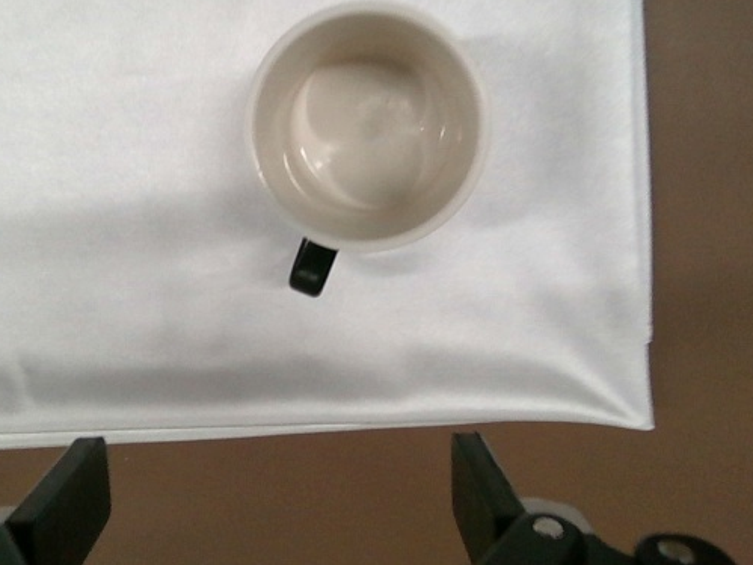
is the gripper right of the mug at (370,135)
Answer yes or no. no
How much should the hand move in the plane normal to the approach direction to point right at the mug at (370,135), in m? Move the gripper 0.039 m to the right and 0.092 m up.
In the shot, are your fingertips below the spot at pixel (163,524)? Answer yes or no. No.
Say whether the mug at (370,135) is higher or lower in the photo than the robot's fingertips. In the photo, the mug at (370,135) appears higher than the robot's fingertips.
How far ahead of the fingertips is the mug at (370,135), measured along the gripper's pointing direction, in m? Something like 0.156 m.
